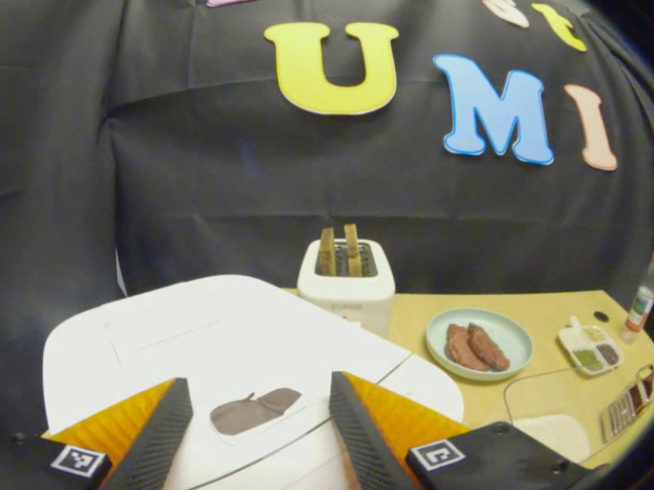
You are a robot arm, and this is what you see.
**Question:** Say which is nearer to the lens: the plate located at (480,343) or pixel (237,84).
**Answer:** plate located at (480,343)

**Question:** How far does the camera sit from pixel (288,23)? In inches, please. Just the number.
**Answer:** 23.9

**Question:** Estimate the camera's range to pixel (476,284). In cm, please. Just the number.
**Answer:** 76.5

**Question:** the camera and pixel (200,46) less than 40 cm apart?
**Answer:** No

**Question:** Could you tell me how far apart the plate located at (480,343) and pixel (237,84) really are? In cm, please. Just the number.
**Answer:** 84.8

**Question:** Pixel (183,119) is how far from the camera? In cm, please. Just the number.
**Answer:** 69.2

